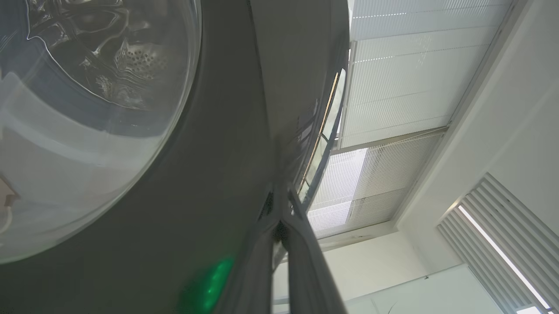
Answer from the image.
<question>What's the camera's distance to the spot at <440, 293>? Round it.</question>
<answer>119 cm</answer>
